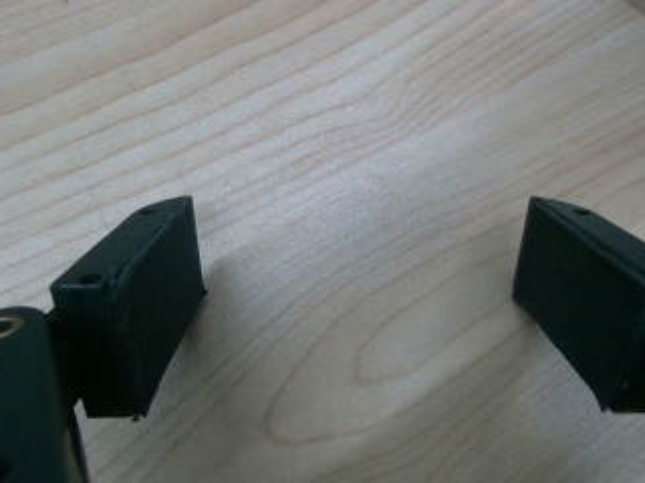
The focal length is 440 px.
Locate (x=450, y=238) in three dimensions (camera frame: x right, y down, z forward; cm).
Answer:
(3.5, -0.1, 11.7)

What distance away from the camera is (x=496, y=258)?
115mm

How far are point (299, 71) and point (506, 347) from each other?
0.102 m

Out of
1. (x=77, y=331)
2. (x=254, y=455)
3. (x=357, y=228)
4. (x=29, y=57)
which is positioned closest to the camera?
(x=77, y=331)

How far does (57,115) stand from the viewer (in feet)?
0.440

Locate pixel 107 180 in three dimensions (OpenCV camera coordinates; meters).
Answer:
(-0.061, -0.017, 0.125)

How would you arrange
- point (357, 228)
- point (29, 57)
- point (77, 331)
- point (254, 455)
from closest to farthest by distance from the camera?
point (77, 331), point (254, 455), point (357, 228), point (29, 57)

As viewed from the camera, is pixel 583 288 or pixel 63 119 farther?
pixel 63 119

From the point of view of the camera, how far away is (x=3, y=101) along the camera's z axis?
137 mm

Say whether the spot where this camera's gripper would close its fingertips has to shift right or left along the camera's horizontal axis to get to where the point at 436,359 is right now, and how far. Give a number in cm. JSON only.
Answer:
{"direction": "right", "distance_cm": 2.0}

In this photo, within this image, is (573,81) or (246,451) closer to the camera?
(246,451)

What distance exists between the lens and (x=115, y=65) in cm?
14.2

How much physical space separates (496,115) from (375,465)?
0.104 m

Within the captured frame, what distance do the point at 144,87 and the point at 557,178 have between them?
12.8 cm

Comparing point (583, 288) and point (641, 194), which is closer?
point (583, 288)

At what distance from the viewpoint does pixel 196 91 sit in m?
0.137

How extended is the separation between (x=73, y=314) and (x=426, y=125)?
0.342 feet

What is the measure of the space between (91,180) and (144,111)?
0.087ft

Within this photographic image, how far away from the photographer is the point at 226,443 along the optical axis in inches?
3.87

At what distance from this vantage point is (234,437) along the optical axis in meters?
0.099

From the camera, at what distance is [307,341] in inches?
4.22

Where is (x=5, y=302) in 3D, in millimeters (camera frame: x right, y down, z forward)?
(-80, 16, 112)

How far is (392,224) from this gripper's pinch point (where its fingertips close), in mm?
16

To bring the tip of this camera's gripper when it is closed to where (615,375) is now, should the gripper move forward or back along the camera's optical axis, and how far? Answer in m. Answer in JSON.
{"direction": "back", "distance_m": 0.038}

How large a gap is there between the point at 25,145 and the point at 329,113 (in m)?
0.090

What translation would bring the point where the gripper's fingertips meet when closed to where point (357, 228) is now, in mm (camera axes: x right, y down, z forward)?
(2, 1, 11)

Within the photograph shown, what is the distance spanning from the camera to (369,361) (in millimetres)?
105
